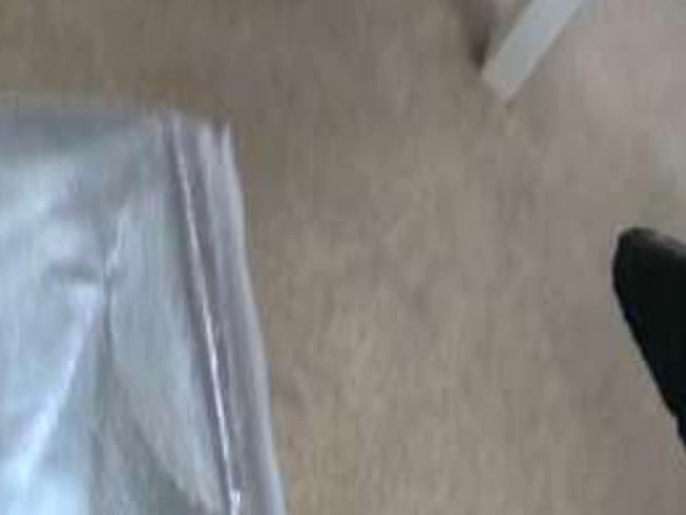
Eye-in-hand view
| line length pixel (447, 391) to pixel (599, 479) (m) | 0.108 |
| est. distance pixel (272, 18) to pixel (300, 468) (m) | 0.255 |
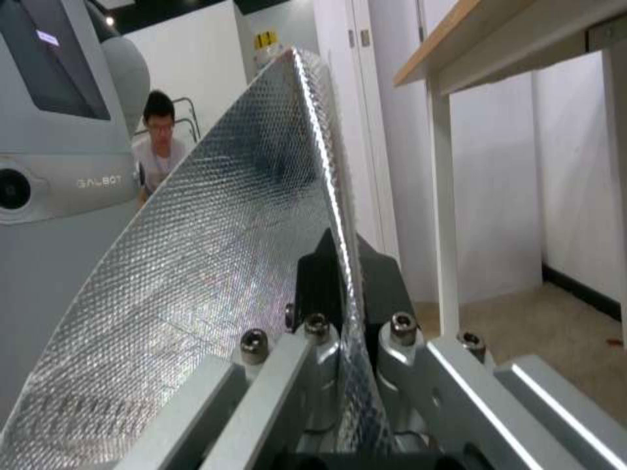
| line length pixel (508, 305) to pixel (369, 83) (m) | 0.859 |
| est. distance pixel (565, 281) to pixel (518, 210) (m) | 0.264 |
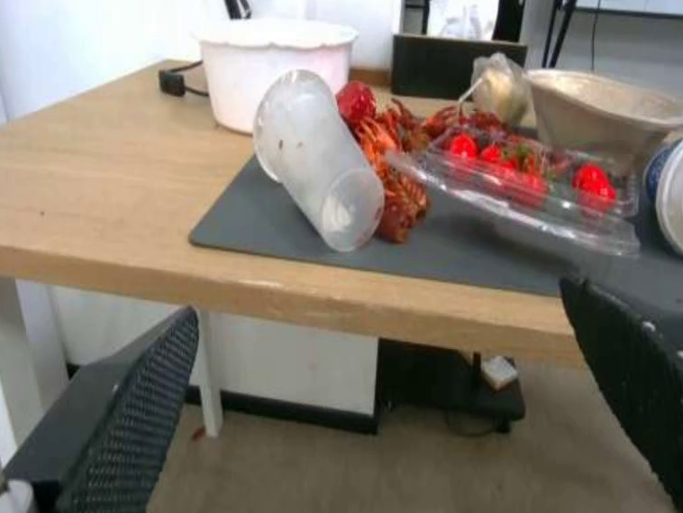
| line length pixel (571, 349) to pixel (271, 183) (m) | 0.293 |
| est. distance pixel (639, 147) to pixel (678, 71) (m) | 2.814 |
